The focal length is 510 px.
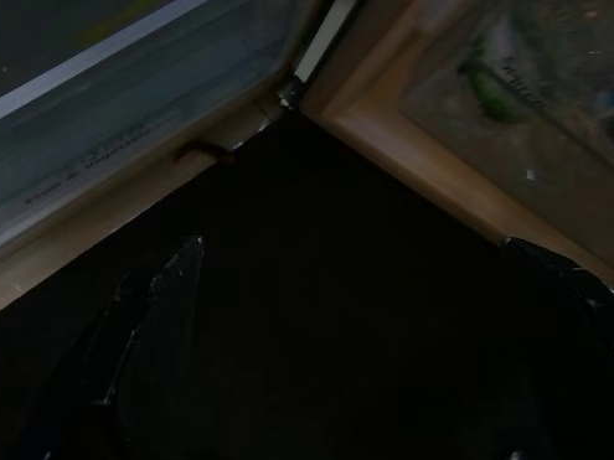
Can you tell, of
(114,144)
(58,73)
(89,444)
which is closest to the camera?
(89,444)

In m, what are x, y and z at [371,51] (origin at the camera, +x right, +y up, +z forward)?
(0.065, 0.178, 0.494)

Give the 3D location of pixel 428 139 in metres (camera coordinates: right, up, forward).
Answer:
(0.159, 0.119, 0.651)

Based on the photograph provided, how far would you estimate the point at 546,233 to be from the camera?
27.84 inches

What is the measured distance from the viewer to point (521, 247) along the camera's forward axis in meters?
0.10

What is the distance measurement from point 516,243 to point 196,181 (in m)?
0.66

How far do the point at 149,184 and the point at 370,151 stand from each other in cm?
31.0

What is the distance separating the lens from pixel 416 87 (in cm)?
55.5

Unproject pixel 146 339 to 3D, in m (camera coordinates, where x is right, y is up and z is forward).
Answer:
(-0.025, -0.017, 0.080)

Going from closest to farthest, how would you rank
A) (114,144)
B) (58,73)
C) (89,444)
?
(89,444) < (58,73) < (114,144)

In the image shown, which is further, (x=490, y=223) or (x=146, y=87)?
(x=490, y=223)

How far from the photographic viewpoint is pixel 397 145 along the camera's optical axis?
0.68 meters

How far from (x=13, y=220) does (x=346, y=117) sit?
415 millimetres

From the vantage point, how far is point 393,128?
0.66 metres

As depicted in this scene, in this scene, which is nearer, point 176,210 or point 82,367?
point 82,367

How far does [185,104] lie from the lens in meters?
0.56

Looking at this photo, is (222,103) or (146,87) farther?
(222,103)

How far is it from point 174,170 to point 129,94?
0.28 metres

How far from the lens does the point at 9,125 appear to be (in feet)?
1.20

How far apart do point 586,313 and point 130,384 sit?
0.07 metres

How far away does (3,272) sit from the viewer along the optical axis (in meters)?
0.65

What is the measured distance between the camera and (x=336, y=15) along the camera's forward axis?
486 millimetres

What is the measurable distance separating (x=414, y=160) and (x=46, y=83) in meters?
0.47
